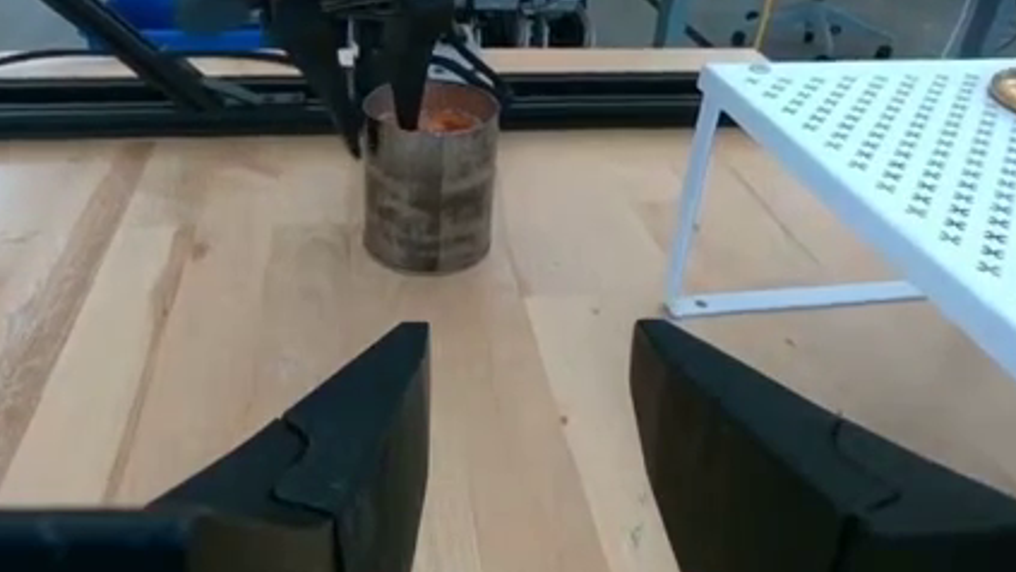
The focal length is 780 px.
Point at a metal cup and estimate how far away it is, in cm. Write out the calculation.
Pixel: (433, 193)
Edge pixels: (363, 175), (495, 175)
Size in pixels = 495 - 363 = 132 px
Real size ~ 7.3 cm
Distance = focal length * real size / size in pixels = 780 * 7.3 / 132 = 43.1 cm
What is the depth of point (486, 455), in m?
0.335
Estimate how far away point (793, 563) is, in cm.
6.5
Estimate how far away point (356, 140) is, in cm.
42.7
